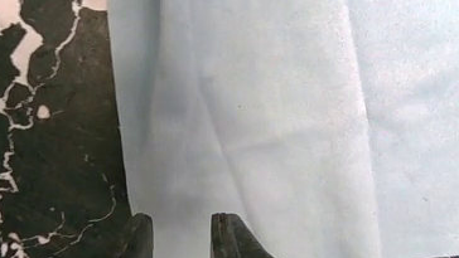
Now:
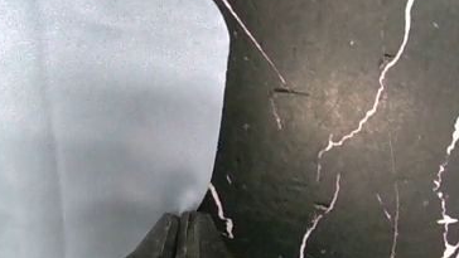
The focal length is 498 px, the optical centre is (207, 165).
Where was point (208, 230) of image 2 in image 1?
on the gripper
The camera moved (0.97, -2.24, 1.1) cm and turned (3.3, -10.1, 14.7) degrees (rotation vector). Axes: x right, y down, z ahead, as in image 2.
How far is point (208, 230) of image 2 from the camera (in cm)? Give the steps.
In image 1: it moves with the camera, so can't triangulate
Depth: about 12.6 cm
